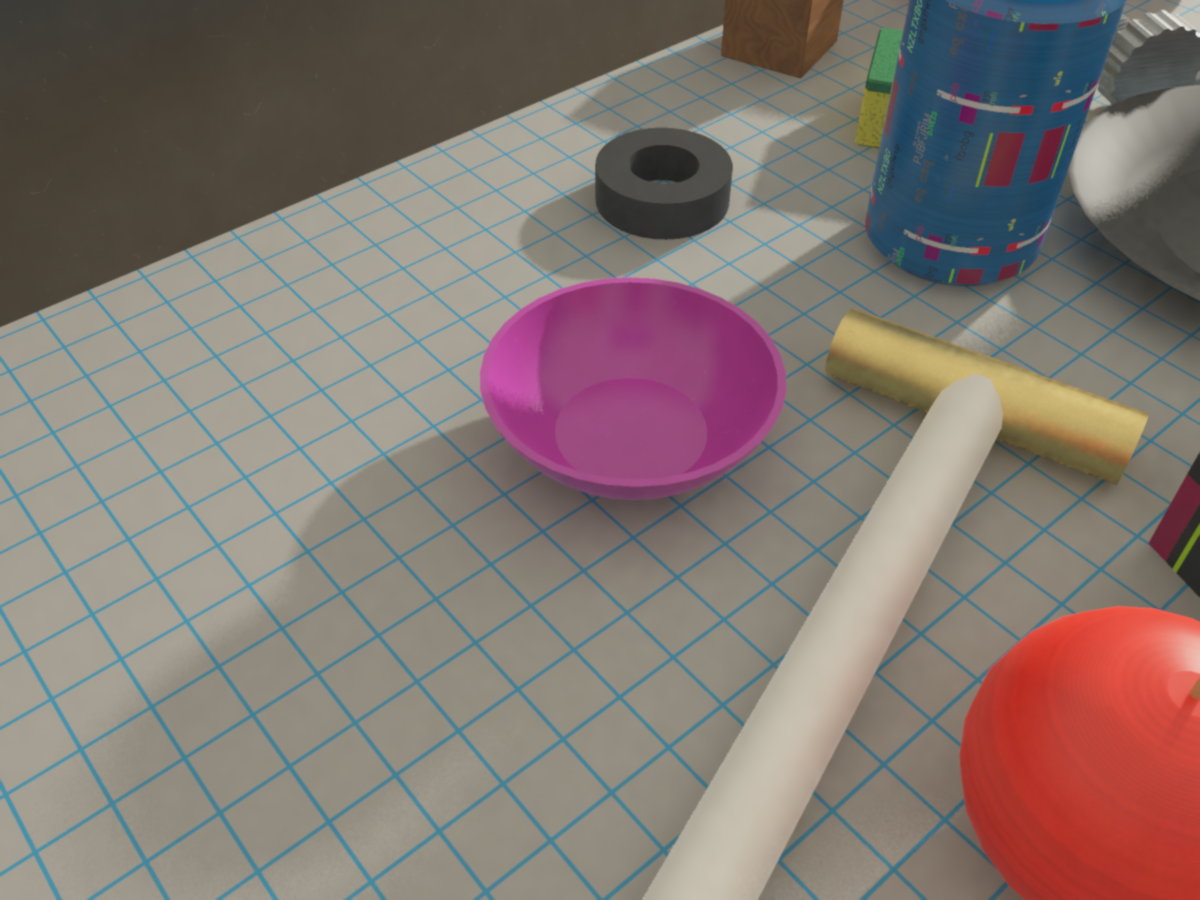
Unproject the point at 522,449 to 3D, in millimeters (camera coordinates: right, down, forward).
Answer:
(-25, 0, 369)

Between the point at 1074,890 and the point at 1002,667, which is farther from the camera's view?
the point at 1002,667

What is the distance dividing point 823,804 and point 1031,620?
3.85 inches

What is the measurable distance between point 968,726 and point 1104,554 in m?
0.123

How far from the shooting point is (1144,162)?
52.8cm

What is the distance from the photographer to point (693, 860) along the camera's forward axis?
282 mm

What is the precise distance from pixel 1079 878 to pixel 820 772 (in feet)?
0.240

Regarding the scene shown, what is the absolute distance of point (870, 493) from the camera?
399 millimetres

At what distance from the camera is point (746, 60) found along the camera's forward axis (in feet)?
2.000

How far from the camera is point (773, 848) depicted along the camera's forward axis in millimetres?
290

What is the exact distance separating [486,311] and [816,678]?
221mm

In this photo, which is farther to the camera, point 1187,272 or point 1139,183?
point 1139,183

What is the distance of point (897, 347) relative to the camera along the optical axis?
1.361 feet

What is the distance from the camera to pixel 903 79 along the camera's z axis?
0.438m

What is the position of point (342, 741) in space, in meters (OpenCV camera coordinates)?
(-0.076, 0.086, 0.332)

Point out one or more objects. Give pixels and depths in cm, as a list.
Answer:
- bowl (632, 386): 43.1 cm

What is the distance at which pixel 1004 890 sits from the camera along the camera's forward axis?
0.991 feet

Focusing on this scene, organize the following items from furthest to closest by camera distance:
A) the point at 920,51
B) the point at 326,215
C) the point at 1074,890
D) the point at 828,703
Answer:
the point at 326,215 → the point at 920,51 → the point at 828,703 → the point at 1074,890
